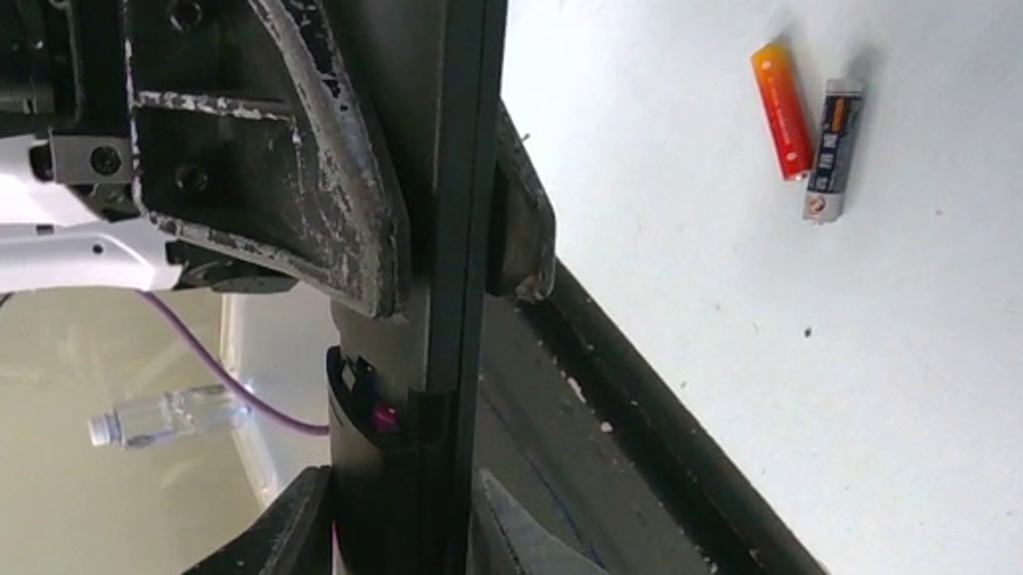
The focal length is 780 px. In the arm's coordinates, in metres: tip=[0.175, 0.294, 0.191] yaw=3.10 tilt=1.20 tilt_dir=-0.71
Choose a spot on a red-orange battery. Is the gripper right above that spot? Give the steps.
Red-orange battery: at (775, 70)
Spot straight below the gripper: (949, 366)
Offset right in the image ≈ -0.061 m
Offset up in the image ≈ 0.087 m
Image right, in the arm's axes = (cos(yaw), sin(yaw)) = (cos(3.10), sin(3.10)) = (-0.999, 0.042)
Image up, in the arm's axes = (-sin(yaw), cos(yaw)) = (-0.042, -0.999)
Move = offset right * image right + offset up * image up = -0.061 * (-0.999, 0.042) + 0.087 * (-0.042, -0.999) = (0.057, -0.089) m
Target = tip + move = (0.175, 0.294) + (0.057, -0.089) = (0.232, 0.205) m
Length of the move = sqrt(0.057^2 + (-0.089)^2) = 0.106 m
Lined up (within 0.02 m)? 0.106 >= 0.02, so no
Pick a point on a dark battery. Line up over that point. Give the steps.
Dark battery: at (844, 92)
Spot straight below the gripper: (949, 366)
Offset right in the image ≈ -0.037 m
Offset up in the image ≈ 0.079 m
Image right, in the arm's axes = (cos(yaw), sin(yaw)) = (cos(3.10), sin(3.10)) = (-0.999, 0.042)
Image up, in the arm's axes = (-sin(yaw), cos(yaw)) = (-0.042, -0.999)
Move = offset right * image right + offset up * image up = -0.037 * (-0.999, 0.042) + 0.079 * (-0.042, -0.999) = (0.034, -0.080) m
Target = tip + move = (0.175, 0.294) + (0.034, -0.080) = (0.209, 0.214) m
Length of the move = sqrt(0.034^2 + (-0.080)^2) = 0.087 m
Lined up to begin with (within 0.02 m)? 0.087 >= 0.02, so no
